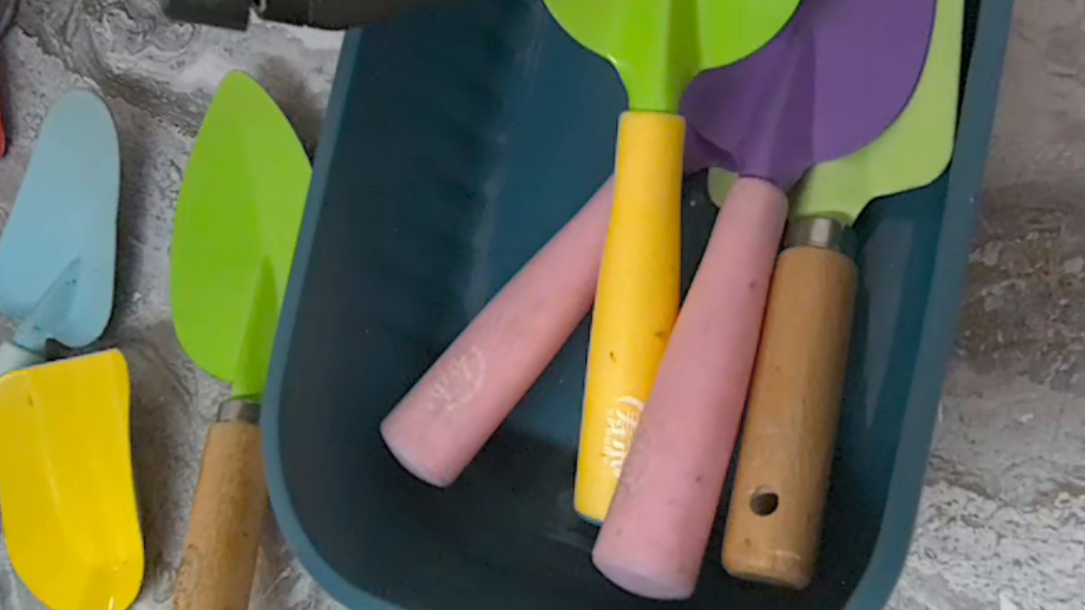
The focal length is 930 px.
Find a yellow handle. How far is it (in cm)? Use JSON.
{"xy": [641, 259], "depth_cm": 23.0}
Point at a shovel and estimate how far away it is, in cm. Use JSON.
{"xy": [60, 408], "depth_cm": 33.2}
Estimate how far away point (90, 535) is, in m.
0.329
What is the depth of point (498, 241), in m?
0.291
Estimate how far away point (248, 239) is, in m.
0.329
